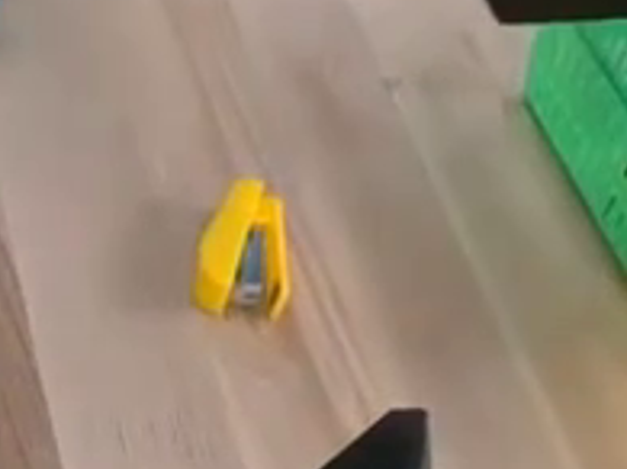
<question>Which is farther from the spot the photo was taken from, the spot at pixel column 406, row 464 or the spot at pixel column 207, row 75?</question>
<answer>the spot at pixel column 207, row 75</answer>
<question>what depth is the spot at pixel column 532, row 329 at</question>
<answer>326 mm</answer>
<question>Can you tell how far the spot at pixel column 416, row 142 is from the camera?</question>
<answer>362 mm</answer>
<question>What distance separates the spot at pixel column 406, row 464 from the spot at pixel column 307, row 210?</question>
<answer>246 mm</answer>
<question>Which one is more in the foreground, the spot at pixel column 307, row 210 or the spot at pixel column 43, row 342?</question>
<answer>the spot at pixel column 43, row 342</answer>
<question>So how far away from us is the spot at pixel column 319, row 326 in this picture?</question>
<answer>308 mm</answer>
